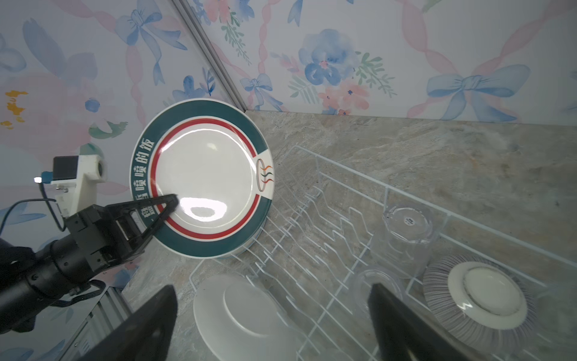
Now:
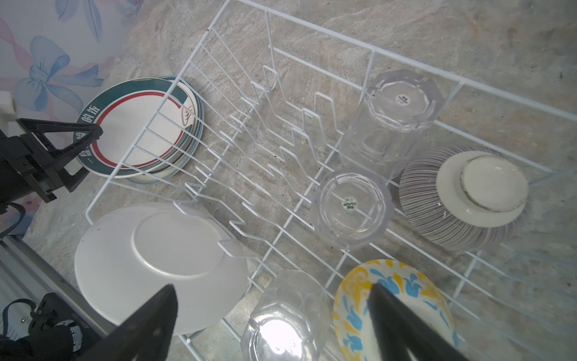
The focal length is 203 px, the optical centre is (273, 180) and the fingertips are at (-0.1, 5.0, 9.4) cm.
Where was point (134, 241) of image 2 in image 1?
[225, 302]
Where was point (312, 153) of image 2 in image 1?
[349, 248]
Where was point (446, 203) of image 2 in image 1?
[457, 303]
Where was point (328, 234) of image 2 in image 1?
[365, 320]
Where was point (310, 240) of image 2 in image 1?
[349, 324]
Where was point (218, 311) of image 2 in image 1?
out of view
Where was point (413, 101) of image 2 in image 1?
[417, 223]
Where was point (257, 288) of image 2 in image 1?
out of view
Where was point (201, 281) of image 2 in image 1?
[266, 340]
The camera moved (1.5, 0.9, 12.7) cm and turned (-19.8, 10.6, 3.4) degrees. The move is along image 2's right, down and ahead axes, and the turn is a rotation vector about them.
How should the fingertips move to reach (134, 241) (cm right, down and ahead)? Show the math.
Same point in image 1: (225, 302)
Lens distortion: small
Corrected for the turn = (225, 302) rotated by (19.8, -10.6, -3.4) degrees = (197, 227)
Disparity in x = 197 - 134 = 63 px
Pixels from centre = 197 - 273 = -76 px
Depth = (focal length · move right - pixels from centre · move ahead) / disparity = (203 · 1.5 - (-76) · 12.7) / 63 = (304.5 - (-965.2)) / 63 = 1269.7 / 63 = 20.2 cm
Right of the camera ≈ -13.8 cm
Down from the camera ≈ 5.7 cm
From the fingertips = (right, down, depth) - fingertips = (-13.8, 5.7, 20.2) - (-0.1, 5.0, 9.4) = (-13.7, 0.7, 10.8) cm
Would closing now pinch that exact spot? no
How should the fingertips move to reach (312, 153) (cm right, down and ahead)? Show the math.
Same point in image 1: (349, 248)
Lens distortion: small, but non-square pixels can throw off triangulation
Depth by eye ≈ 30.8 cm
Right of the camera ≈ 6.1 cm
Down from the camera ≈ -3.9 cm
From the fingertips = (right, down, depth) - fingertips = (6.1, -3.9, 30.8) - (-0.1, 5.0, 9.4) = (6.2, -8.9, 21.4) cm
Would closing now pinch that exact spot? no
